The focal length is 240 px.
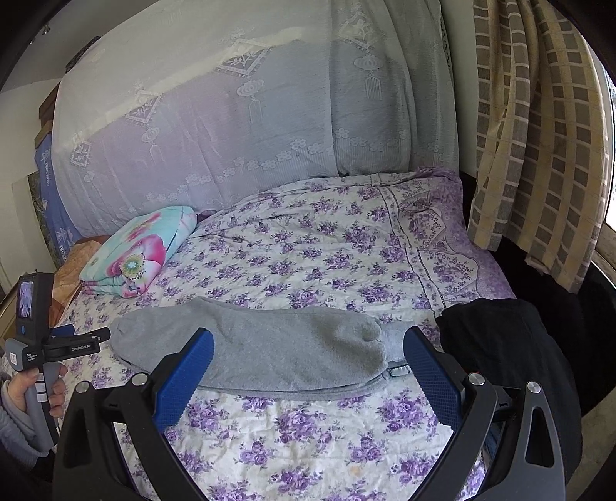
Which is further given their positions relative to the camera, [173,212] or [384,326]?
[173,212]

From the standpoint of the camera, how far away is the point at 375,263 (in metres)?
0.59

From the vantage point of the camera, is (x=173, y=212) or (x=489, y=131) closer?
(x=489, y=131)

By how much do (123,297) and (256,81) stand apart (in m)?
0.79

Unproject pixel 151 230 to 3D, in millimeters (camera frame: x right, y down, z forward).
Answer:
(-542, -113, 680)

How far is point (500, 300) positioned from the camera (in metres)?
0.34

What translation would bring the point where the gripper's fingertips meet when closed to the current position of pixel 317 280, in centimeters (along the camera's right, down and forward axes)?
(1.8, 0.4, 42.9)

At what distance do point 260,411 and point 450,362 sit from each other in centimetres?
33.9

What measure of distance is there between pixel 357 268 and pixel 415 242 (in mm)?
193

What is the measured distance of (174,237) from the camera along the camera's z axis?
29.14 inches

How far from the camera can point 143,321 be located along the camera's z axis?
1.556 feet

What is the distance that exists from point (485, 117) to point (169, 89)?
3.266ft

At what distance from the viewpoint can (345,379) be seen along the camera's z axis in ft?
1.08

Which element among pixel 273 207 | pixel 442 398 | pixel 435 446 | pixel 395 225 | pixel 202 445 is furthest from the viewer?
pixel 273 207

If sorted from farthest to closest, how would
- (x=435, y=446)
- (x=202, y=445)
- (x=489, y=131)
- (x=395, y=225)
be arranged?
(x=395, y=225)
(x=489, y=131)
(x=202, y=445)
(x=435, y=446)

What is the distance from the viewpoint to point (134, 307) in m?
0.52

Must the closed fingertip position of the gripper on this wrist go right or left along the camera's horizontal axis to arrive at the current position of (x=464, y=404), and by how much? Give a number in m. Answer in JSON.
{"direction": "right", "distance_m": 0.054}

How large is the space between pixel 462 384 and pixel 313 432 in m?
0.30

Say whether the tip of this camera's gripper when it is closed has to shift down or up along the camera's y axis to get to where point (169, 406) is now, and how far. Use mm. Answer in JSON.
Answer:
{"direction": "down", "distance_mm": 18}

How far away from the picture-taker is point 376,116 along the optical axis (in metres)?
0.61

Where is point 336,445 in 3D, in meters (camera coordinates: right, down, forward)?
(0.038, 0.254, 0.258)

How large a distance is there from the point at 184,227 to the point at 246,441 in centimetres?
76.1

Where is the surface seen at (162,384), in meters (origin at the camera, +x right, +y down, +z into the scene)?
(-0.056, 0.046, 0.068)

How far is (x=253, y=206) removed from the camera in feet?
2.52

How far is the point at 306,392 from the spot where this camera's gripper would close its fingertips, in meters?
0.26

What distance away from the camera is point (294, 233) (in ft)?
2.38

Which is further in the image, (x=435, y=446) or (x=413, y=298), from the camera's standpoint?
(x=413, y=298)
